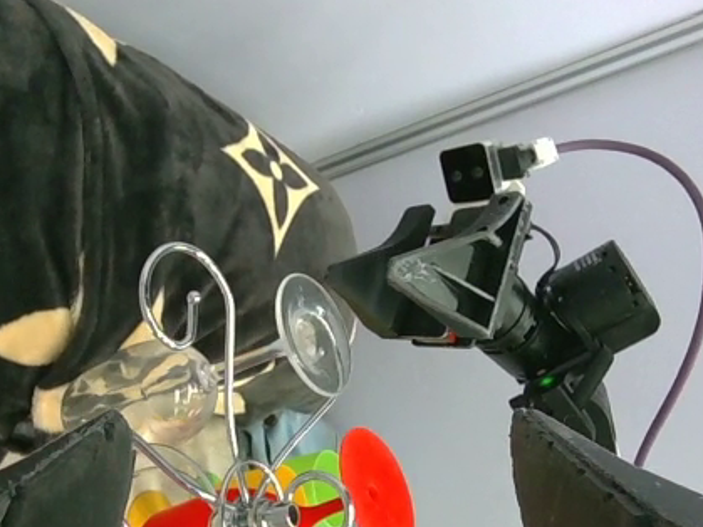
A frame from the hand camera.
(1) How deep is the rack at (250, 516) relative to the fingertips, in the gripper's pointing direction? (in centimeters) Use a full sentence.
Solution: Counting only the direction the gripper points, the rack at (250, 516) is ahead of the jaw tips by 4.6 centimetres.
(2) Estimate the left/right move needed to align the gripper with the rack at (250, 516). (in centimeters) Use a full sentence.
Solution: The left/right displacement of the rack at (250, 516) relative to the tool tip is 3.1 centimetres left.
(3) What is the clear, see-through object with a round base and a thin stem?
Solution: It is a wine glass.
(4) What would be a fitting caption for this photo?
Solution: A black robot arm reaches toward a wine glass hanging on a metal rack beside a dark, patterned plush fabric.
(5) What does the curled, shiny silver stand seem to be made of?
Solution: Metal wire
